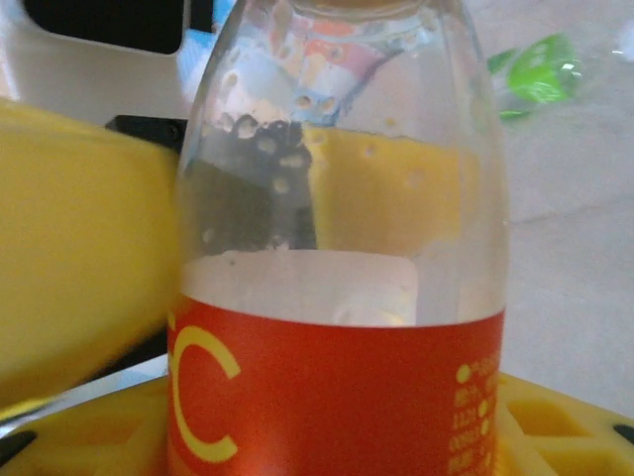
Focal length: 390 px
farther from camera: the spot at (x=576, y=59) or the spot at (x=603, y=342)?
The spot at (x=576, y=59) is more distant.

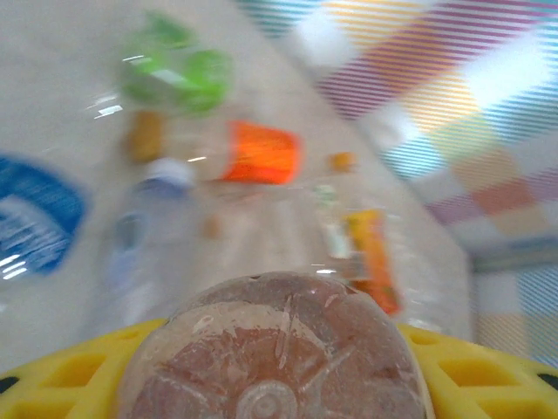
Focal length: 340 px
farther from camera: the spot at (x=411, y=320) or the spot at (x=112, y=55)?
The spot at (x=411, y=320) is more distant.

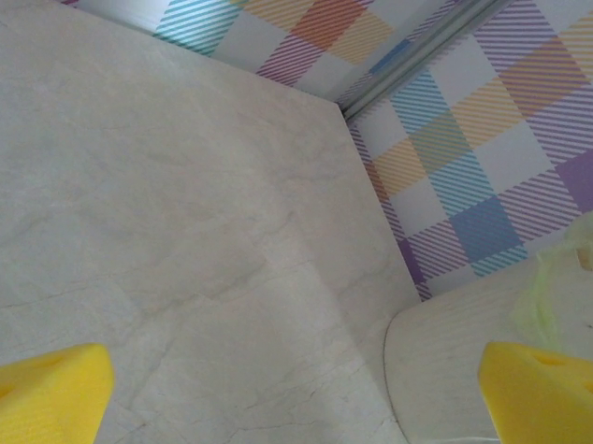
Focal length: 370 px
farther from camera: the spot at (x=514, y=203) or the spot at (x=322, y=378)?
The spot at (x=514, y=203) is more distant.

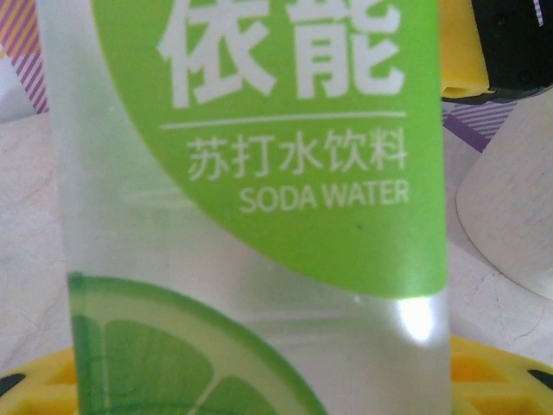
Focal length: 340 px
farther from camera: the spot at (x=525, y=95) or the spot at (x=60, y=223)?
The spot at (x=60, y=223) is more distant.

